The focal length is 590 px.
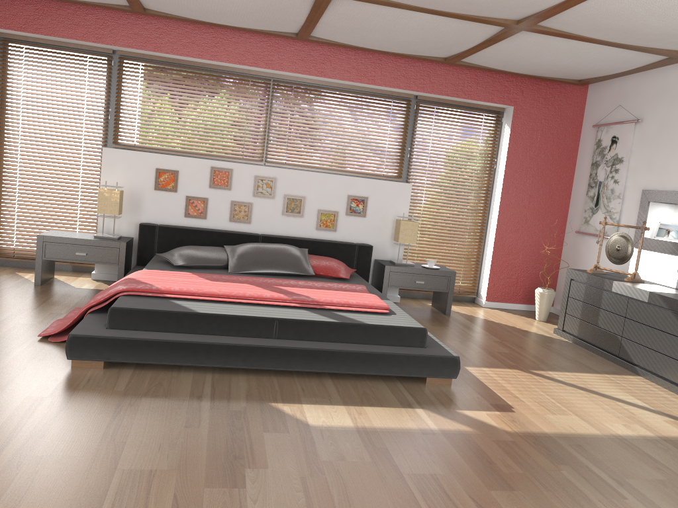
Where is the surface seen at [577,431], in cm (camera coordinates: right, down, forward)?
(122, 91, 301)

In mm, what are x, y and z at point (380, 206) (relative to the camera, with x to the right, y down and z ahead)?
(407, -466, 5779)

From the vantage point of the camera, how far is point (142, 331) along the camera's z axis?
3.24 meters

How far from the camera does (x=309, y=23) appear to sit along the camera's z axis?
15.5ft

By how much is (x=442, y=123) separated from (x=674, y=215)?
232cm

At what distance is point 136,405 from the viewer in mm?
2710

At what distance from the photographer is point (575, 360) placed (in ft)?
14.5

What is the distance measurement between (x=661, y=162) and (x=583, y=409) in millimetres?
2699

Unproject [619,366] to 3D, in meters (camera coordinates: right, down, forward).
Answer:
(2.11, 0.85, 4.43)

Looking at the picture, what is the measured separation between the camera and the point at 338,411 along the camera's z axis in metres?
2.92

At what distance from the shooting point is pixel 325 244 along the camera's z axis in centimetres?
554

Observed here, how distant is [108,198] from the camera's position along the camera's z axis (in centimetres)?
501

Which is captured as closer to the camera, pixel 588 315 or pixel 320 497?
pixel 320 497

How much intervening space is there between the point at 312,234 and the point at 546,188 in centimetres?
254

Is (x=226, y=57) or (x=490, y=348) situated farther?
(x=226, y=57)

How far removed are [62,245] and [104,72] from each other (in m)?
1.69

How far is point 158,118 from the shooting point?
554 centimetres

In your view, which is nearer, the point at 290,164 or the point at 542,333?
the point at 542,333

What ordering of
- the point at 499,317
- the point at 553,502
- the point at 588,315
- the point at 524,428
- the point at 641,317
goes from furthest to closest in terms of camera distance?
the point at 499,317, the point at 588,315, the point at 641,317, the point at 524,428, the point at 553,502

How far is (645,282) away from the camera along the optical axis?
15.7ft

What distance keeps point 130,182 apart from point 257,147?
124 cm

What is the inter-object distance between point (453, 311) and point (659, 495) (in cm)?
340

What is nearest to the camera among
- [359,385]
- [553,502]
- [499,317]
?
[553,502]
